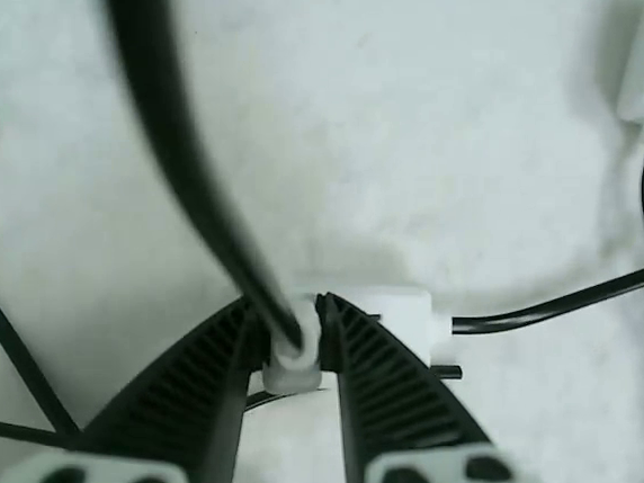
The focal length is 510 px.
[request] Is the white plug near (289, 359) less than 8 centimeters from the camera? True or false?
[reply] false
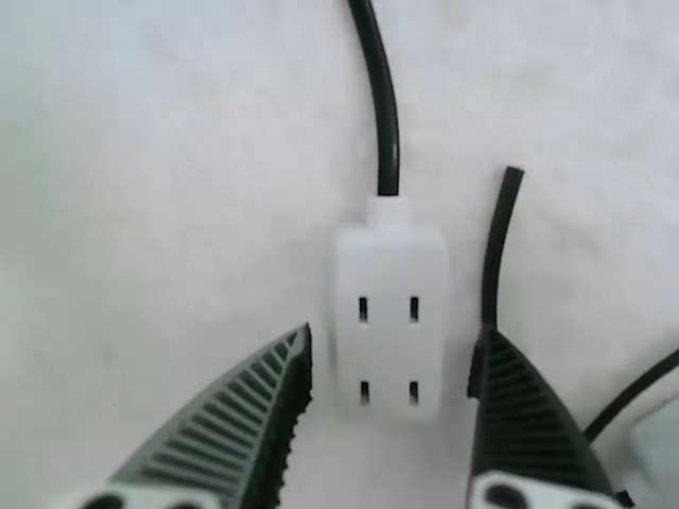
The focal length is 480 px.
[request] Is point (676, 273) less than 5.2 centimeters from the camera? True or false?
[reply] false
